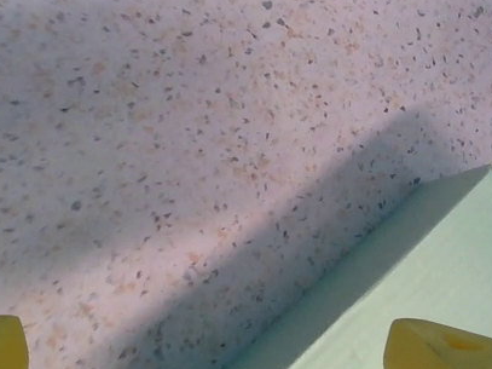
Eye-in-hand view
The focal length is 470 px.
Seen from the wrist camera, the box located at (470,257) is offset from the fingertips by nine centimetres right.
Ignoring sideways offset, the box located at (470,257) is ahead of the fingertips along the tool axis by six centimetres.
